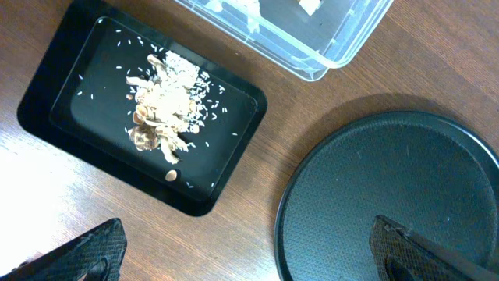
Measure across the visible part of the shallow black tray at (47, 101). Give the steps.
Real size ≈ 28.1 cm
Opposite edges: (44, 56), (240, 157)
Size in the image = sqrt((240 - 44)^2 + (157 - 56)^2) = 220 px
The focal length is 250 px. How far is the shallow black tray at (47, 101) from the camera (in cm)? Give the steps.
Depth = focal length * real size / size in the image = 250 * 28.1 / 220 = 31.9 cm
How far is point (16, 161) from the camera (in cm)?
35.6
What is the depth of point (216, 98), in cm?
35.9
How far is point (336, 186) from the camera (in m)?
0.376
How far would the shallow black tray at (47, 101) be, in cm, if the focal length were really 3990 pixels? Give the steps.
Depth = focal length * real size / size in the image = 3990 * 28.1 / 220 = 509.6 cm
